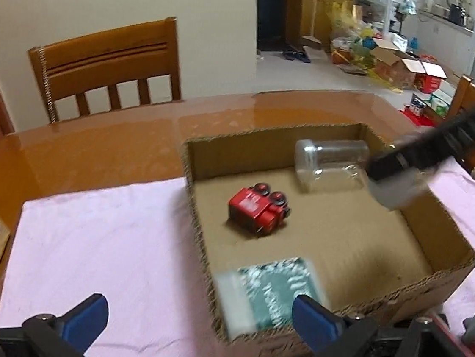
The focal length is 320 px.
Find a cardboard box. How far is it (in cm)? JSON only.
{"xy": [429, 230], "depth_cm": 27.7}
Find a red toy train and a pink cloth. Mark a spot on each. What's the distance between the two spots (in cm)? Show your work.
Red toy train: pixel (259, 209), depth ≈ 31.4 cm
Pink cloth: pixel (103, 252), depth ≈ 33.7 cm
Difference in the image plane ≈ 17.4 cm
Depth difference = 33.7 - 31.4 = 2.3 cm
Distance = √(difference in the image plane² + depth difference²) = √(17.4² + 2.3²) = 17.6 cm
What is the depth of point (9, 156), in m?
0.502
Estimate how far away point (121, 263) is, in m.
0.326
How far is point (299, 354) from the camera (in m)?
0.234
